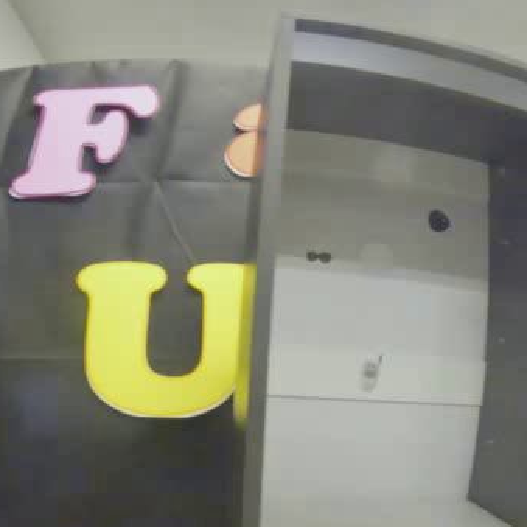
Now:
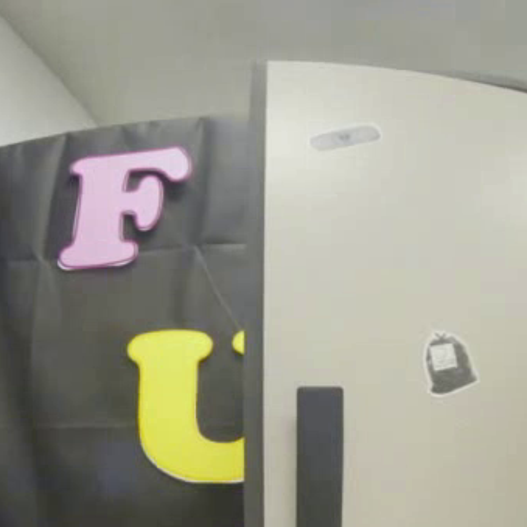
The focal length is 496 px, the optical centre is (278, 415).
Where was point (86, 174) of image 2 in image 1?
[49, 106]
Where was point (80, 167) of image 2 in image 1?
[44, 99]
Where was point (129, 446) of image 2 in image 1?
[73, 379]
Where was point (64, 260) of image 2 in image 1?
[17, 188]
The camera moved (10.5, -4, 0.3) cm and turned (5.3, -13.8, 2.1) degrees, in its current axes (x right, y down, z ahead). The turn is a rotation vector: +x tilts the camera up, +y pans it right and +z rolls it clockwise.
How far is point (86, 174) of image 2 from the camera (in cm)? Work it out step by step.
Same point in image 1: (49, 106)
Lens distortion: too large to triangulate
Estimated depth ≈ 74.4 cm
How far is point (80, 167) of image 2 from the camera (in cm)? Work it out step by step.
Same point in image 1: (44, 99)
Lens distortion: too large to triangulate
Estimated depth ≈ 74.5 cm
